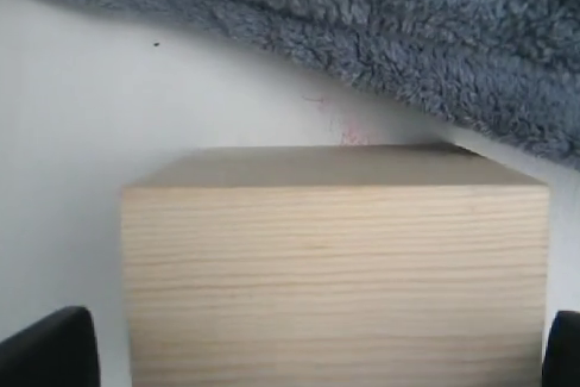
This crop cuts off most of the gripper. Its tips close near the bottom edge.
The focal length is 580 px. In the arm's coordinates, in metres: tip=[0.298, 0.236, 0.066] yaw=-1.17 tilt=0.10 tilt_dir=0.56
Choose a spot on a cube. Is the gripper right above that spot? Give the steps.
Cube: pixel (335, 338)
Going straight down, the gripper lands at: (320, 384)
Offset right in the picture ≈ 0.003 m
Offset up in the picture ≈ 0.014 m
Picture right, in the arm's axes = (cos(yaw), sin(yaw)) = (cos(-1.17), sin(-1.17)) = (0.390, -0.921)
Picture up, in the arm's axes = (-sin(yaw), cos(yaw)) = (0.921, 0.390)
Move = offset right × picture right + offset up × picture up = 0.003 × (0.390, -0.921) + 0.014 × (0.921, 0.390) = (0.014, 0.003) m
Goal = tip + move = (0.298, 0.236) + (0.014, 0.003) = (0.312, 0.239) m
Distance to move = √(0.014² + 0.003²) = 0.014 m
Lined up (within 0.02 m)? 0.014 < 0.02, so yes
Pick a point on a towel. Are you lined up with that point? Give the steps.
Towel: pixel (470, 41)
Going straight down, the gripper lands at: (320, 384)
Offset right in the picture ≈ 0.032 m
Offset up in the picture ≈ 0.069 m
Picture right, in the arm's axes = (cos(yaw), sin(yaw)) = (cos(-1.17), sin(-1.17)) = (0.390, -0.921)
Picture up, in the arm's axes = (-sin(yaw), cos(yaw)) = (0.921, 0.390)
Move = offset right × picture right + offset up × picture up = 0.032 × (0.390, -0.921) + 0.069 × (0.921, 0.390) = (0.076, -0.003) m
Goal = tip + move = (0.298, 0.236) + (0.076, -0.003) = (0.374, 0.233) m
Distance to move = √(0.076² + (-0.003)²) = 0.076 m
Lined up (within 0.02 m)? 0.076 ≥ 0.02, so no
